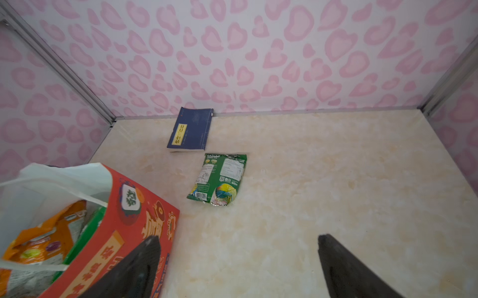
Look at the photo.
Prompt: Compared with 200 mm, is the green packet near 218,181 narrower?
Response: Yes.

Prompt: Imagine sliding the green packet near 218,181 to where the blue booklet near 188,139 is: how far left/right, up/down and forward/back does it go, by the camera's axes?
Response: 119 mm left, 114 mm up, 134 mm forward.

